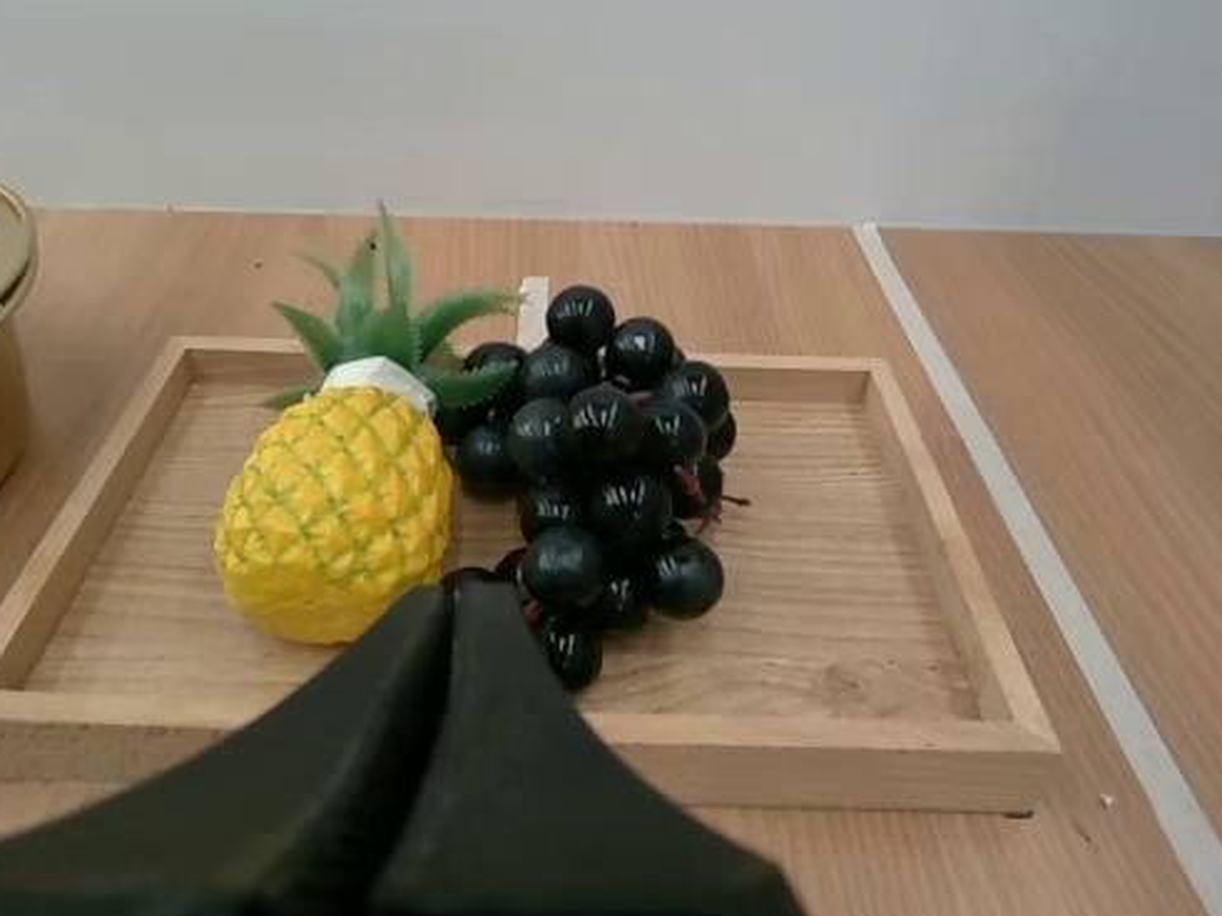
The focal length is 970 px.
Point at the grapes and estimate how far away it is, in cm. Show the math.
Position in the image: (603, 441)
Opposite edges: (567, 407), (637, 446)
Size in the image = √((637 − 567)² + (446 − 407)²) = 80 px
Real size ≈ 2.0 cm
Depth = focal length × real size / size in the image = 970 × 2.0 / 80 = 24.2 cm
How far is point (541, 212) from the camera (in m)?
0.488
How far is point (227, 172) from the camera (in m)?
0.477
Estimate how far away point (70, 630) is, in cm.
26.0
